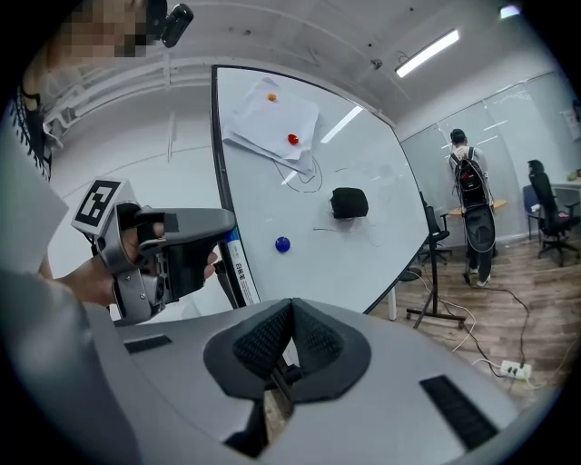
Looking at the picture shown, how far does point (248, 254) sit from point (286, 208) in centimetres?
11.9

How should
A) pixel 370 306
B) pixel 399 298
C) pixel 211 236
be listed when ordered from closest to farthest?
1. pixel 211 236
2. pixel 370 306
3. pixel 399 298

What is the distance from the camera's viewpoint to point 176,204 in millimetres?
953

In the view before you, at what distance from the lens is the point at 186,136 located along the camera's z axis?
1040 mm

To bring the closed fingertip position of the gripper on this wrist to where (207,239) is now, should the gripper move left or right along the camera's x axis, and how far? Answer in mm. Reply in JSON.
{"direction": "left", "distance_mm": 90}

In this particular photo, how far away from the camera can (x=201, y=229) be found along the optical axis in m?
0.125

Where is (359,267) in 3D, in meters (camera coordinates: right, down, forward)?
(0.190, 0.100, 0.349)

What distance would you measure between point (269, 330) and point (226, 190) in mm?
233

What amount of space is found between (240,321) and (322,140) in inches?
18.19

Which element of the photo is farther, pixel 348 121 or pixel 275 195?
pixel 348 121

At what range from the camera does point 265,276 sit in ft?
0.790

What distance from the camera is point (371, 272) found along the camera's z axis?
0.370 metres

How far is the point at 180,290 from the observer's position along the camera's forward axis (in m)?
0.135

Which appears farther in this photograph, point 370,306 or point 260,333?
point 370,306

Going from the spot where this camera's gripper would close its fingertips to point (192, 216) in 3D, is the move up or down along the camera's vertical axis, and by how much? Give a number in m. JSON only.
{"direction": "up", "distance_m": 0.068}

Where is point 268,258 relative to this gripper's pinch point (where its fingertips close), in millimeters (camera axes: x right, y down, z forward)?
(-35, -3, 142)

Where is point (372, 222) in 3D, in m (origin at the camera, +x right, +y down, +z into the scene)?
(0.264, -0.030, 0.405)

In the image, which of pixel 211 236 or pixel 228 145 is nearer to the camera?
pixel 211 236

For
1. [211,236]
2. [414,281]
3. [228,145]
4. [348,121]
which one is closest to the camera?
[211,236]

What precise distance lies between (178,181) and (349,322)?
1.472 metres

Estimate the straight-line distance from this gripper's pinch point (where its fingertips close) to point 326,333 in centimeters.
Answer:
5.0

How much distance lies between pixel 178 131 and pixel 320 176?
66.95 inches

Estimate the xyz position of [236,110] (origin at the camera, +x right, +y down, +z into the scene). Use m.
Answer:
(-0.132, -0.293, 0.254)

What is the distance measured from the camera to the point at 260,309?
0.280ft

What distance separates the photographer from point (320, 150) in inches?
13.88

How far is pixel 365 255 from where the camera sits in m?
0.367

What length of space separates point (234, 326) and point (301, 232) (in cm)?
23.5
